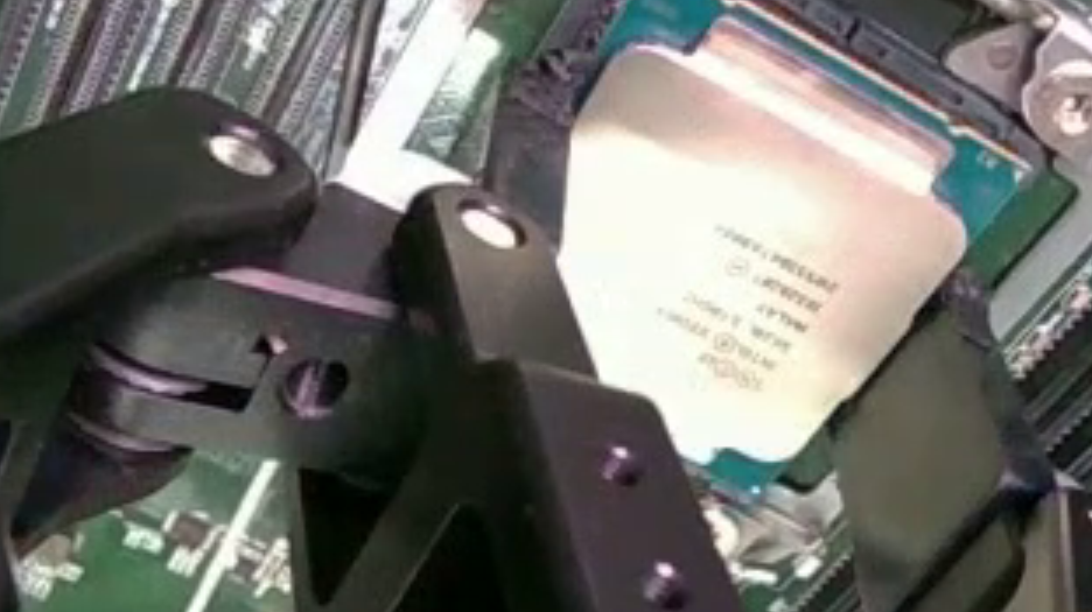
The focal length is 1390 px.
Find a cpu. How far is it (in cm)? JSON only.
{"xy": [789, 250], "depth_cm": 14.6}
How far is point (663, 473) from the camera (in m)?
0.087
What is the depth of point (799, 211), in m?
0.143
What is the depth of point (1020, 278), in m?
0.157
